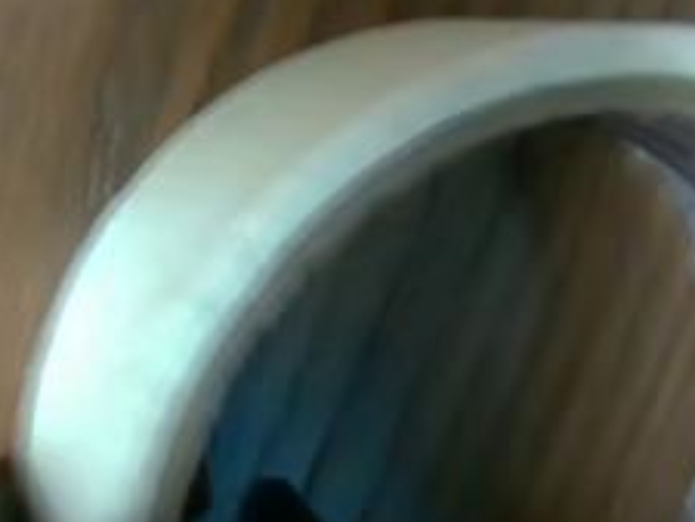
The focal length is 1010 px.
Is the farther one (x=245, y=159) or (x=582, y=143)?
(x=582, y=143)

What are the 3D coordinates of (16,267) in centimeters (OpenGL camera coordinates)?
(-3.1, -0.1, -9.0)

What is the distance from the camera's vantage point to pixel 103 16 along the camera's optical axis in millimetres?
88

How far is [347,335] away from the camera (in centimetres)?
10.8

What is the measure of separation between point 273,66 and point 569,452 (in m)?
0.057

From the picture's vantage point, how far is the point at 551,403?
12.0 centimetres

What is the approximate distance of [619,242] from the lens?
11.9 cm

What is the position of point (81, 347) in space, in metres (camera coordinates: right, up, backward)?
(-0.023, -0.008, -0.085)

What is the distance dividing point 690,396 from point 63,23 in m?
0.084

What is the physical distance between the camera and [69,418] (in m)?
0.083

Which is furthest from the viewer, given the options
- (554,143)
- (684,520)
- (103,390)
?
(684,520)

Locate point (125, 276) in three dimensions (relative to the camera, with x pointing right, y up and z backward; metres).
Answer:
(-0.019, -0.001, -0.083)

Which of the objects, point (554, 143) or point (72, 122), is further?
point (554, 143)

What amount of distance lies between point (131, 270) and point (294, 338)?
0.087 ft

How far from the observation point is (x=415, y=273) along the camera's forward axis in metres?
0.109

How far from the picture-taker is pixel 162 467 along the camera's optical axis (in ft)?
0.239

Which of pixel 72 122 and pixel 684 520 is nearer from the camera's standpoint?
pixel 72 122

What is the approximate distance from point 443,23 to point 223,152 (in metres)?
0.029

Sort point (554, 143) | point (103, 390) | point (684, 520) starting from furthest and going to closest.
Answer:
point (684, 520) → point (554, 143) → point (103, 390)

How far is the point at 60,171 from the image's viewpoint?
0.089m

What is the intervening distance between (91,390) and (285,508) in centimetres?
1.9

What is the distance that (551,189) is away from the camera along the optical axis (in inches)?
4.45
